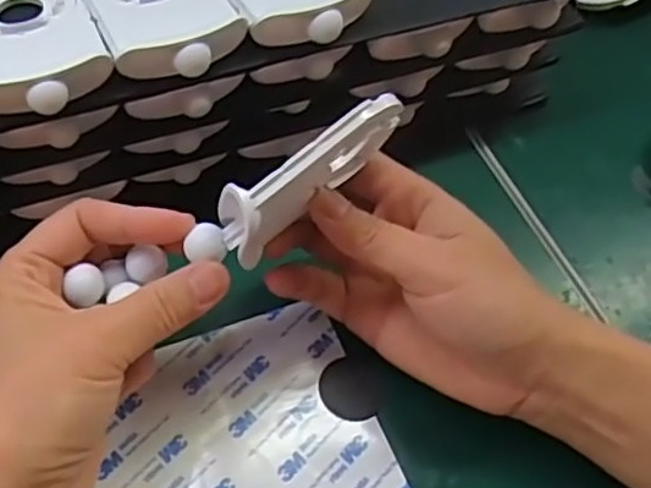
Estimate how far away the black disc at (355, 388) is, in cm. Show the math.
Edge pixels: (318, 387), (384, 388)
Physical size ≈ 2.9 cm
Size in pixels = sqrt((384 - 318)^2 + (388 - 387)^2) = 66 px
Focal length ≈ 740 px
Distance = focal length * physical size / size in pixels = 740 * 2.9 / 66 = 32.5 cm
